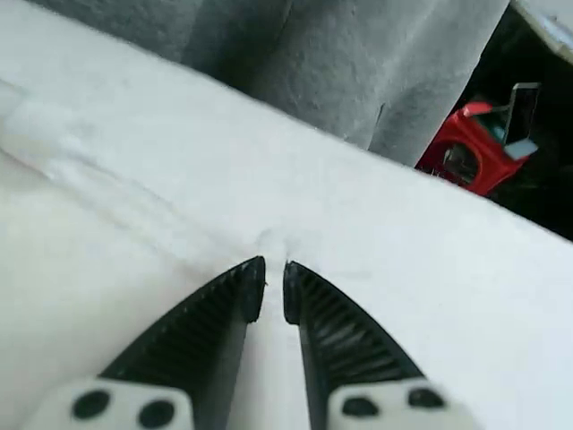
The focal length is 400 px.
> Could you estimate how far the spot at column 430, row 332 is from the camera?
Roughly 18.6 cm.
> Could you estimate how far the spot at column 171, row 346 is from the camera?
Roughly 9.1 cm.
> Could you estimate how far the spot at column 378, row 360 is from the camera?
Roughly 8.8 cm.
